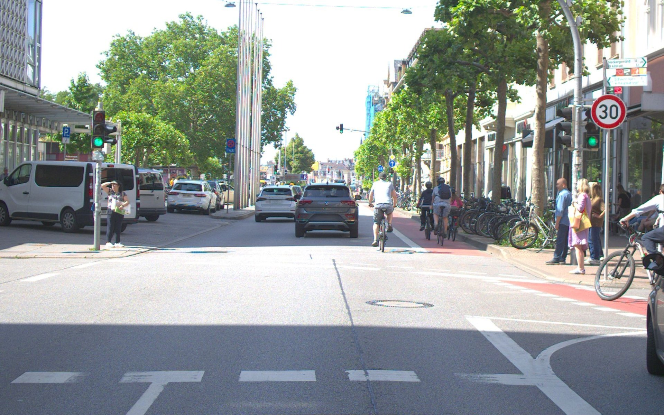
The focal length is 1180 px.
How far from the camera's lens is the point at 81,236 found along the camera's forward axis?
1179 inches

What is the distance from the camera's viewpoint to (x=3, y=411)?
26.5 ft

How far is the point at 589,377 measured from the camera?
990 cm

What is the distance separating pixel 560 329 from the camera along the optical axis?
12.9m

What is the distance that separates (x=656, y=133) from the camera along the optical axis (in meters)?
39.3

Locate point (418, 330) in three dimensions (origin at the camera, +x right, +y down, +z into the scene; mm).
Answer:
(937, 1327, 12468)

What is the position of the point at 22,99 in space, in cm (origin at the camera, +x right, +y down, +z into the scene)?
(-1205, -406, 4651)

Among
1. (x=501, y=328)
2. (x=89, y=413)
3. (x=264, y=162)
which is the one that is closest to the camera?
(x=89, y=413)

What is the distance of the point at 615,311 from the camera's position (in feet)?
50.2

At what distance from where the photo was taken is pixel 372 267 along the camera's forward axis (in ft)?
69.1

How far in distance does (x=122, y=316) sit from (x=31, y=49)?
38.6 metres

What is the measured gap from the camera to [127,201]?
1062 inches

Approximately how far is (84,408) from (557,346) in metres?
5.27

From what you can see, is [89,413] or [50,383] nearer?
[89,413]

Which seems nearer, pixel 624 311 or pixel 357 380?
pixel 357 380

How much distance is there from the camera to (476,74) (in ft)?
138

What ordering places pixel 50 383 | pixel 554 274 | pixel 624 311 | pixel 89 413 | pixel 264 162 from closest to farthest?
pixel 89 413, pixel 50 383, pixel 624 311, pixel 554 274, pixel 264 162

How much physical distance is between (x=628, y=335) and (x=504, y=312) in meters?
2.10

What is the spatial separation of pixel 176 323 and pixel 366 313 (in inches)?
92.2

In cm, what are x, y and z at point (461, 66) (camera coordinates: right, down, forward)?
(456, -471, 4116)

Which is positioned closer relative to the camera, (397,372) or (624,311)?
(397,372)

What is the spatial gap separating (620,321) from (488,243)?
17.0 meters

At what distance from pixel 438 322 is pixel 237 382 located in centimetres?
448
